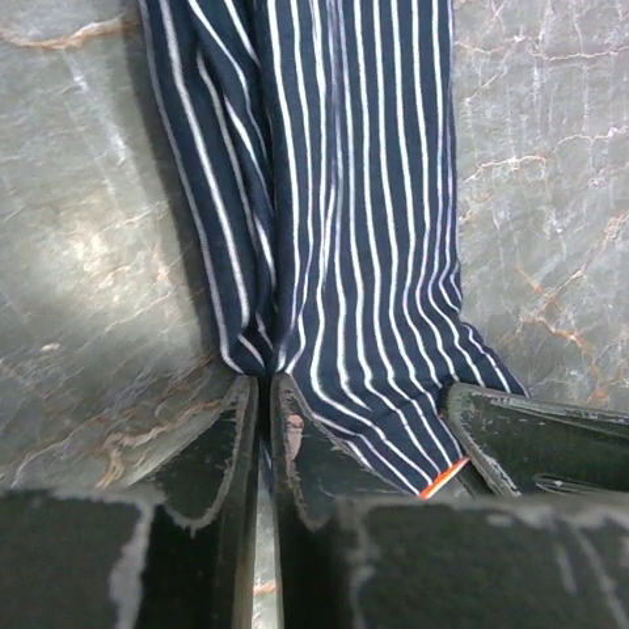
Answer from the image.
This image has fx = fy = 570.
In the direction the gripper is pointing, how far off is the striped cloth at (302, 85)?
Around 50mm to go.
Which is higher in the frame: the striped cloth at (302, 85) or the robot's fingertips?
The striped cloth at (302, 85) is higher in the frame.
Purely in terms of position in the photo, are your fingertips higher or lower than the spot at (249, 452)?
The fingertips are higher in the photo.
